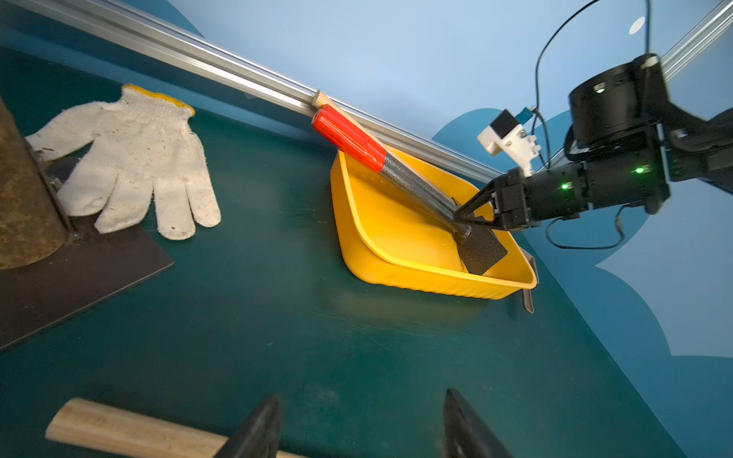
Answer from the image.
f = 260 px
Which vertical way does the arm shift, in its camera's picture, to aim straight at the white work glove?
=> up
Which vertical way does the arm shift, in its camera's picture, to aim straight at the wooden handle at (90, 425)?
=> down
you're the gripper. is the yellow storage box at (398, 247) less than 500 mm from your fingertips? Answer yes or no.
=> yes
Is the wooden handle at (90, 425) on the left or right of the gripper as seen in the photo?
=> left
how far till the fingertips are even with the white work glove
=> 218 mm
